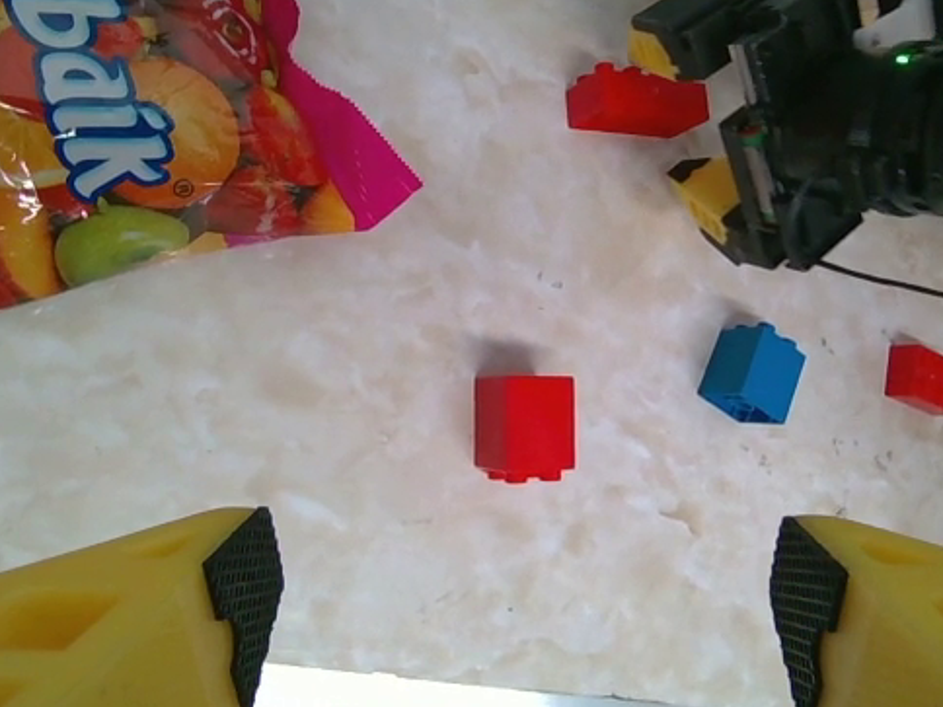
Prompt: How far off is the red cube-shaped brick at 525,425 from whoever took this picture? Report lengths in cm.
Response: 30.8 centimetres

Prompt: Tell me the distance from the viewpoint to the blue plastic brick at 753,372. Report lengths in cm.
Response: 36.8 centimetres

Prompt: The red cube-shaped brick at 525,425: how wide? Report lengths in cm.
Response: 4.3 centimetres

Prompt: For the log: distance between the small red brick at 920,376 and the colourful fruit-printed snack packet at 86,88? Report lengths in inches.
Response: 17.3 inches

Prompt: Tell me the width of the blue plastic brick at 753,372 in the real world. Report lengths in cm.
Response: 4.4 centimetres

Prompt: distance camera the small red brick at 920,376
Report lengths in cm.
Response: 44.5 centimetres

